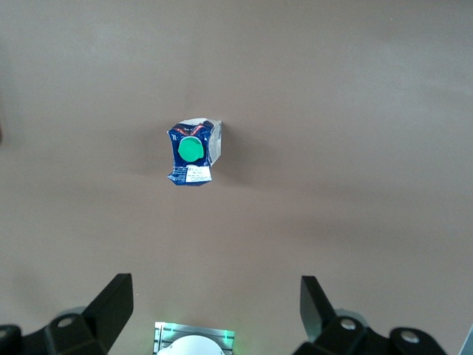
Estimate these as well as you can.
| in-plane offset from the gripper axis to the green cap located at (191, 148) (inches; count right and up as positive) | -2, 3 |
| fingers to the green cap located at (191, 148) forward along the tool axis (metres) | 0.23 |
